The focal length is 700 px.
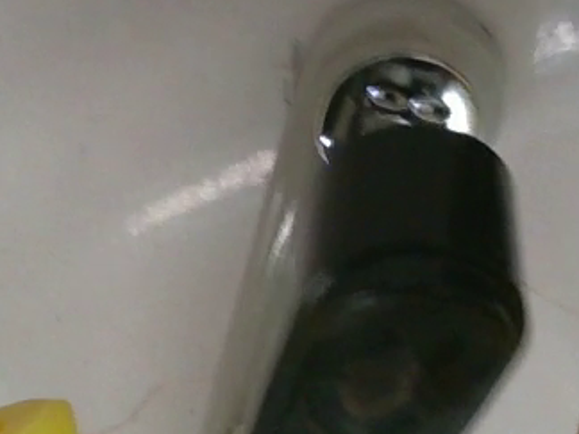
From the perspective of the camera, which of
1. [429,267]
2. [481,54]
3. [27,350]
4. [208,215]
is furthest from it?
[27,350]

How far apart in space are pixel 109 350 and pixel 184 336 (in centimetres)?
1.9

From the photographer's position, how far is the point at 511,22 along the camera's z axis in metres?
0.116

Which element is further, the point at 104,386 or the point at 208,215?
the point at 104,386

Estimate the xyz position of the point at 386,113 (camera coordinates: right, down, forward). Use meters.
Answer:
(0.016, -0.017, 0.116)

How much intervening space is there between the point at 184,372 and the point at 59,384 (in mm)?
31

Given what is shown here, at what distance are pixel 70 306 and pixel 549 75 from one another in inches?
4.38

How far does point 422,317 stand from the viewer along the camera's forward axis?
0.078 m

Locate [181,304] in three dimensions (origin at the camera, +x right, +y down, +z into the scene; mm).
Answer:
(-24, 19, 157)

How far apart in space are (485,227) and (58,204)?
0.094 m

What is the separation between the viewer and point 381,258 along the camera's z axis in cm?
7.7

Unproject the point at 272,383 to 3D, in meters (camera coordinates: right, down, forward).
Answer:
(-0.002, 0.020, 0.088)

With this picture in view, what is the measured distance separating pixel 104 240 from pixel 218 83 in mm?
44

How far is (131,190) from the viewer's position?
140mm

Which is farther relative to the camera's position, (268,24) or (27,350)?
(27,350)

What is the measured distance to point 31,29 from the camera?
12.3 cm

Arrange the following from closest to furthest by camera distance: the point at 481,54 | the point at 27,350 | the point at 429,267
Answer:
the point at 429,267
the point at 481,54
the point at 27,350

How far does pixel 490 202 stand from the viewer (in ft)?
0.274

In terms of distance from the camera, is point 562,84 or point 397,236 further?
point 562,84

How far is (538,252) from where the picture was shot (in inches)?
5.64

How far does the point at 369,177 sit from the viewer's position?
0.086m

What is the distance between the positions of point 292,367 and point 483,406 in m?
0.024

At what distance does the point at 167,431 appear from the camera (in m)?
0.182
